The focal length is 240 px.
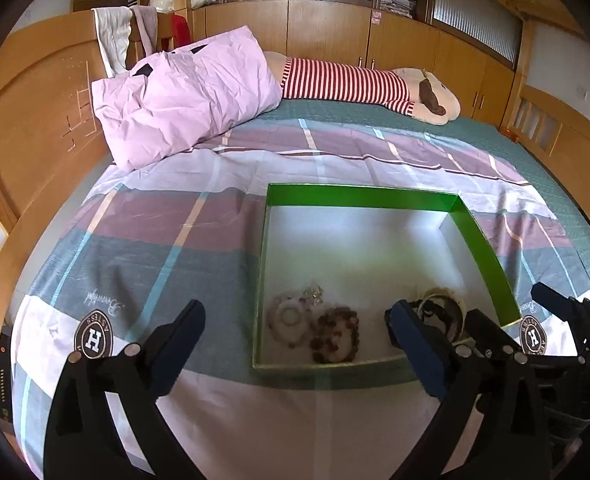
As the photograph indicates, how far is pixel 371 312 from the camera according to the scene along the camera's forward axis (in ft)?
0.807

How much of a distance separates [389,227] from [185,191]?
34.9cm

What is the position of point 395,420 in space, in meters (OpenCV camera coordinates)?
(0.098, 0.178, 0.163)

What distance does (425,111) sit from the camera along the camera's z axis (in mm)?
710

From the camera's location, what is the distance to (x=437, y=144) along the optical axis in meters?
0.557

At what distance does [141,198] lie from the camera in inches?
14.57

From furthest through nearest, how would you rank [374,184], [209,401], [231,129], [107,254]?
[231,129], [374,184], [107,254], [209,401]

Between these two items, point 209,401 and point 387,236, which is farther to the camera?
point 387,236

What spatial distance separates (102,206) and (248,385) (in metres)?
0.418

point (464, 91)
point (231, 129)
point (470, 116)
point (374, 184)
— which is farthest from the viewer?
point (470, 116)

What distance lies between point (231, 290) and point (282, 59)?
887 mm

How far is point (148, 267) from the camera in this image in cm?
27.4

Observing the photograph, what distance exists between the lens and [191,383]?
0.610 feet

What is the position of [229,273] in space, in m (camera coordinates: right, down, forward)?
(-0.079, 0.040, 0.277)

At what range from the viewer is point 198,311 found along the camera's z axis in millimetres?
92

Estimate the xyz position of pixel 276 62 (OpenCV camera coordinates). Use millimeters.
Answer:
(-73, -667, 703)

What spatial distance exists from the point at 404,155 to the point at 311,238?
0.372 metres

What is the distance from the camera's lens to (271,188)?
0.279 metres

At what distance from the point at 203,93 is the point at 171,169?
0.201 m

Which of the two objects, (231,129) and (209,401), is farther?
(231,129)

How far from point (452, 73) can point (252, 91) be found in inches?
44.71

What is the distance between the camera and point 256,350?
15.4 cm

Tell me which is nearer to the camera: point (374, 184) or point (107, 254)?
point (107, 254)
